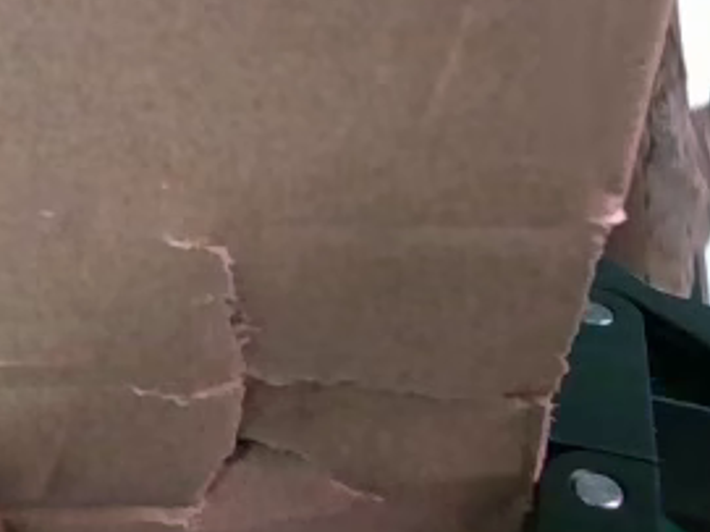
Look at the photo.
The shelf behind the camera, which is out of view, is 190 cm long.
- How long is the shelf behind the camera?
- 190 cm.
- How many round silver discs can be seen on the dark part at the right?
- Two round silver discs can be seen there.
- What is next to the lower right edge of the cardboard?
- A dark part with round silver pieces on it is next to that edge.
- How far off is pixel 336,520 from pixel 336,389?
- roughly 0.016 metres
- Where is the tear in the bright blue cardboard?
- The cardboard is brown, not bright blue.
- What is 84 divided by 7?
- 84 divided by 7 is 12.
- How far from the camera would you say pixel 336,520 is?
- roughly 0.106 metres
- Between the creased box at pixel 263,77 and pixel 320,87, what's the distance?
- roughly 0.004 metres
- what depth is the creased box at pixel 263,77 at
- roughly 0.076 metres
